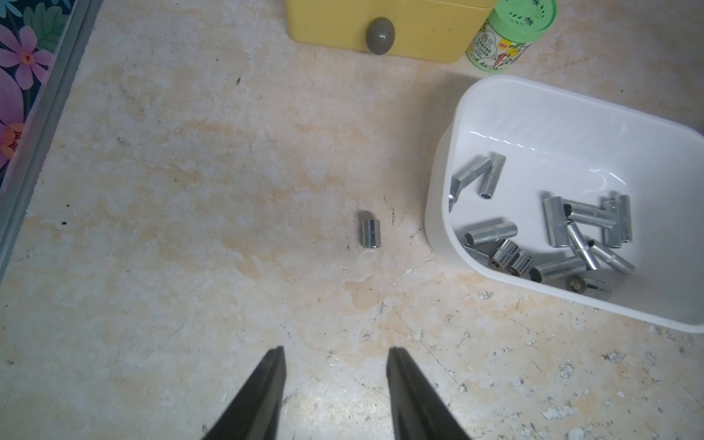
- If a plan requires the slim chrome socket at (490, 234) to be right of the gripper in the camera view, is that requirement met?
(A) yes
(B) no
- A
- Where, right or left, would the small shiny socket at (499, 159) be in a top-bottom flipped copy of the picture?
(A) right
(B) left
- A
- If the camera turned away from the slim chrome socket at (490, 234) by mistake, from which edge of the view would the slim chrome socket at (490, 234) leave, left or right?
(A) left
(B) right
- B
